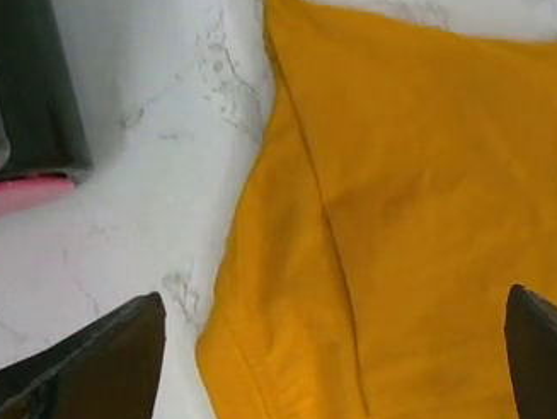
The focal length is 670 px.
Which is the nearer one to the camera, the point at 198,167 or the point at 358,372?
the point at 358,372

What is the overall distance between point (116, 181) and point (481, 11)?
0.554 ft

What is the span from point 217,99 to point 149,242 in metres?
0.067

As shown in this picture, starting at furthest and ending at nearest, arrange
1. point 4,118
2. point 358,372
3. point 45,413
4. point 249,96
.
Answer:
point 249,96, point 358,372, point 4,118, point 45,413

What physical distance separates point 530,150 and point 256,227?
0.114 metres

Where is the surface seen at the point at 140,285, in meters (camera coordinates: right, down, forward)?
(-0.058, 0.032, 0.288)

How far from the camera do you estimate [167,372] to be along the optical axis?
0.934 feet

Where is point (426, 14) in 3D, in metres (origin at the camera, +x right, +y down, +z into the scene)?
(0.062, -0.081, 0.274)

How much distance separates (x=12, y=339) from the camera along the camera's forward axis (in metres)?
0.296

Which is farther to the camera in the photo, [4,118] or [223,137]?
[223,137]

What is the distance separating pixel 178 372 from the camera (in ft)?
0.932

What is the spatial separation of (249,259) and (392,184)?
65 millimetres

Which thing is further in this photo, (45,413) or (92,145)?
(92,145)

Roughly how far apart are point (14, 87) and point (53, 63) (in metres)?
0.024

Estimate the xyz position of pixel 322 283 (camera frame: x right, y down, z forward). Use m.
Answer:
(0.018, 0.030, 0.266)

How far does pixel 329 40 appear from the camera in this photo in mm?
272

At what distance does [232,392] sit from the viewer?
270 mm

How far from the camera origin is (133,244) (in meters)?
0.290

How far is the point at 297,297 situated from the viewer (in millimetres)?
267

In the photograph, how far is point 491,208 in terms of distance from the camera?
0.260 metres

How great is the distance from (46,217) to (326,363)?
135mm

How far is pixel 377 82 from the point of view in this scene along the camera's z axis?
0.269 m

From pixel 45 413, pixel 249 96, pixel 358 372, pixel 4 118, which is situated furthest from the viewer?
pixel 249 96
